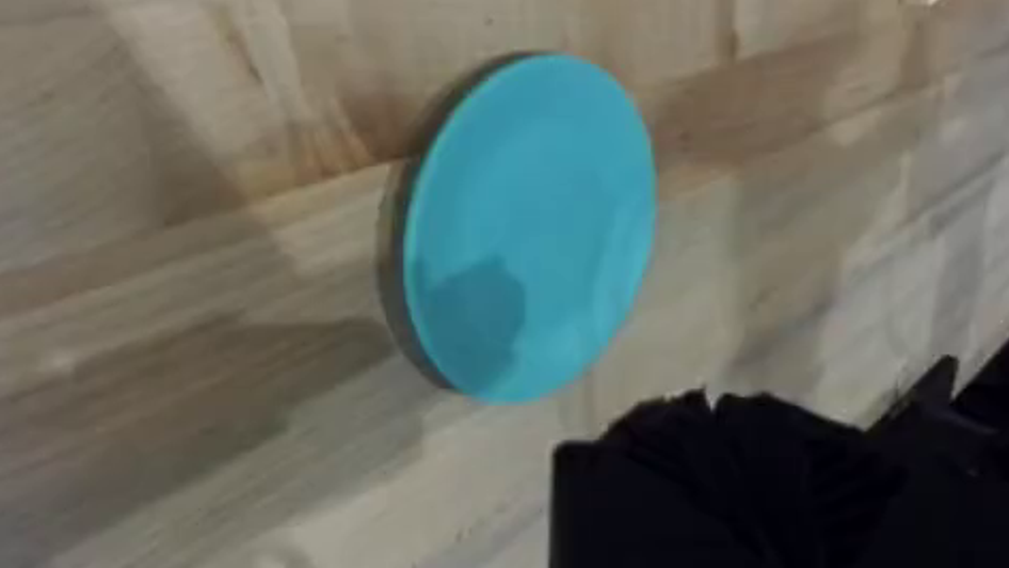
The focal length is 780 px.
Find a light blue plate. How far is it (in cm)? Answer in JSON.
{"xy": [527, 240], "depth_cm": 25.7}
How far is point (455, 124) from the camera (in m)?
0.220
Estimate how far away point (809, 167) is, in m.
0.391
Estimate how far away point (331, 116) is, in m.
0.200
